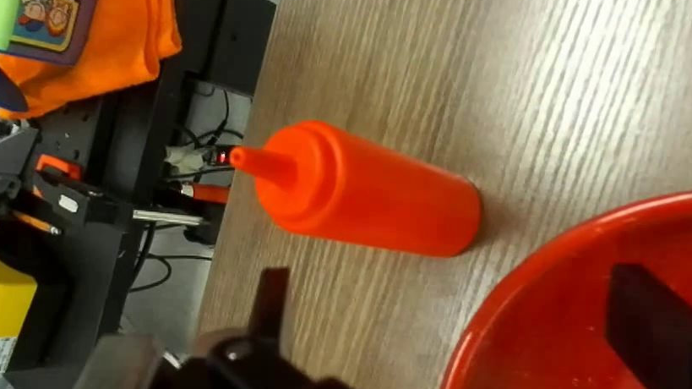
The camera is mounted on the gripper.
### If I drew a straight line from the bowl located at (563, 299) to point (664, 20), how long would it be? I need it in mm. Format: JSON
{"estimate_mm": 105}

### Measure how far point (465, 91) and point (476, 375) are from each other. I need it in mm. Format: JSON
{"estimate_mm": 122}

